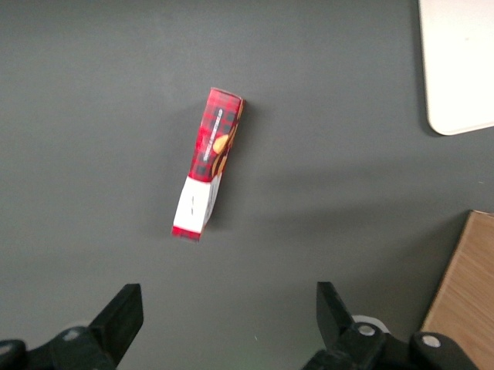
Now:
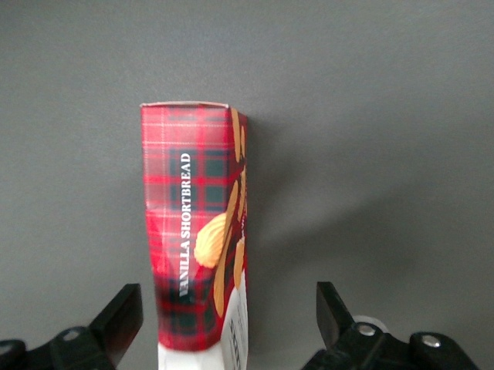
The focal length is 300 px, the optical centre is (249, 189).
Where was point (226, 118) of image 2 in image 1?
[239, 102]
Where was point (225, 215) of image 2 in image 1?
[227, 135]
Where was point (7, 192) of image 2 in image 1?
[113, 98]
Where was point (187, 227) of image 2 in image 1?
[213, 135]
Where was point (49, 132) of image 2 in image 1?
[145, 75]
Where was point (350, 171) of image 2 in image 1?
[285, 141]
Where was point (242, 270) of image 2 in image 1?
[221, 172]
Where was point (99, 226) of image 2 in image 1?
[156, 130]
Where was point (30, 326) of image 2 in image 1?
[102, 171]
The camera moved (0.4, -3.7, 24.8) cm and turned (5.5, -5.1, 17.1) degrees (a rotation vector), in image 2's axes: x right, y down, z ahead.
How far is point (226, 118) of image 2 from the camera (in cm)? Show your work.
In image 1: (239, 102)
Lens distortion: small
Corrected for the turn = (239, 102) rotated by (-5.5, 5.1, -17.1) degrees = (245, 135)
Disparity in x = 245 - 226 = 19 px
Pixels from centre = 245 - 249 = -4 px
Depth = (focal length * move right - pixels from centre * move ahead) / disparity = (300 * 0.4 - (-4) * 24.8) / 19 = (120 - (-99.2)) / 19 = 219.2 / 19 = 11.5 cm
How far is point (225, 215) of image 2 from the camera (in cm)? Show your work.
In image 1: (227, 135)
Lens distortion: small
Corrected for the turn = (227, 135) rotated by (-5.5, 5.1, -17.1) degrees = (243, 169)
Disparity in y = 169 - 215 = -46 px
Pixels from centre = 169 - 189 = -20 px
Depth = (focal length * move down - pixels from centre * move ahead) / disparity = (300 * (-3.7) - (-20) * 24.8) / (-46) = (-1110 - (-496)) / (-46) = -614 / (-46) = 13.3 cm
